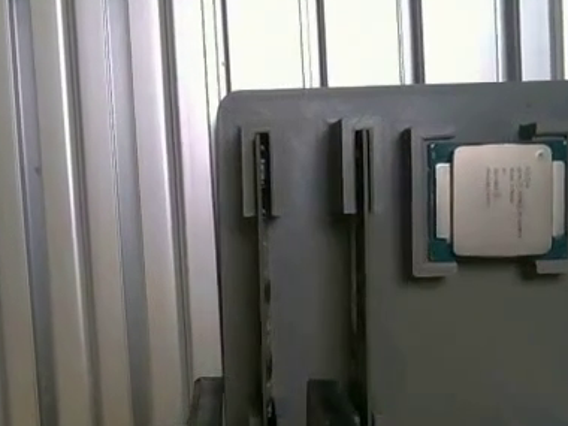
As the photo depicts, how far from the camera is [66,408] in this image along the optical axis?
0.777 feet

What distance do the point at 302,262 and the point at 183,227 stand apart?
0.051 meters

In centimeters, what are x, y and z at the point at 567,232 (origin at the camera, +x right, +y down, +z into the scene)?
(10.7, 0.8, 23.6)

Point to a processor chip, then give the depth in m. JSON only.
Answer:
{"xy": [502, 201], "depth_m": 0.230}

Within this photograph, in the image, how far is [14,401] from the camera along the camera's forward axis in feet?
0.770

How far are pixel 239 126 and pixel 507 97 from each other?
107mm

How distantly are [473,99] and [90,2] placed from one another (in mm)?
160

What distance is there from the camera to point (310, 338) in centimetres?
23.9

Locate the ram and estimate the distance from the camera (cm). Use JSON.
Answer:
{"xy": [266, 316], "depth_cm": 23.0}

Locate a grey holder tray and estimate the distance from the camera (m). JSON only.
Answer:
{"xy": [313, 121], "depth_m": 0.238}

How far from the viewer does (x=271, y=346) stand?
0.237m

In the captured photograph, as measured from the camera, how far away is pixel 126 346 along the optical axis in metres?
0.239

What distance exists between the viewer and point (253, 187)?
0.216 m

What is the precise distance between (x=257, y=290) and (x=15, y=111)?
0.125 metres

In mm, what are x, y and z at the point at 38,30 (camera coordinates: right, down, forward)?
(-101, -76, 235)

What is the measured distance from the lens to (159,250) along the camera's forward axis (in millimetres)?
240

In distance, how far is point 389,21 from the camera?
0.248m
